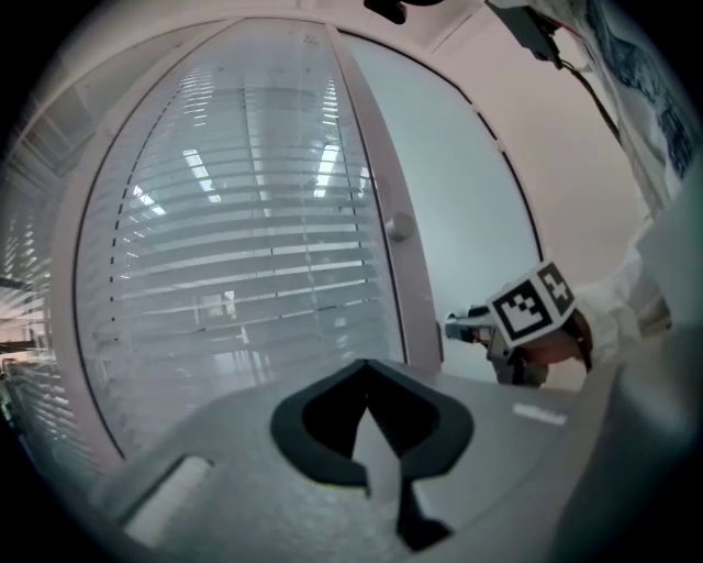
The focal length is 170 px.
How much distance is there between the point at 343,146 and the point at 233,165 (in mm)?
141

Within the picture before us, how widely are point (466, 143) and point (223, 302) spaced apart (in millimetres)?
729

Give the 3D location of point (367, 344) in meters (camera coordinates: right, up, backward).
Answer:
(0.013, -0.070, -0.166)

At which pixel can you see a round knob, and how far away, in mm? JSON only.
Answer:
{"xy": [399, 229], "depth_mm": 181}

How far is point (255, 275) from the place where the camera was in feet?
0.461

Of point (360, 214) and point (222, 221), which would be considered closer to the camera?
point (222, 221)

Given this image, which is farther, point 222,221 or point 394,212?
point 394,212

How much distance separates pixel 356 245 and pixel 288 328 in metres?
0.110

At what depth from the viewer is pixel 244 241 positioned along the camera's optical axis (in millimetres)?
139

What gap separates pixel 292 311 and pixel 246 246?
76mm

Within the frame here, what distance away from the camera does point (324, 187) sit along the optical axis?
0.176m

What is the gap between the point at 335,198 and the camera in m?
0.179

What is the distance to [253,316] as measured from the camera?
0.447 ft

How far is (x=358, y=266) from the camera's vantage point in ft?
0.579

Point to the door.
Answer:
(462,198)

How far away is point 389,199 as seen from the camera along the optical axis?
0.191 meters

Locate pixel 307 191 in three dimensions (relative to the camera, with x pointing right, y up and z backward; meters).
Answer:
(-0.054, 0.096, -0.168)

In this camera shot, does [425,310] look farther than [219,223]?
Yes

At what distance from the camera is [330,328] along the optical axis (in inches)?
6.14
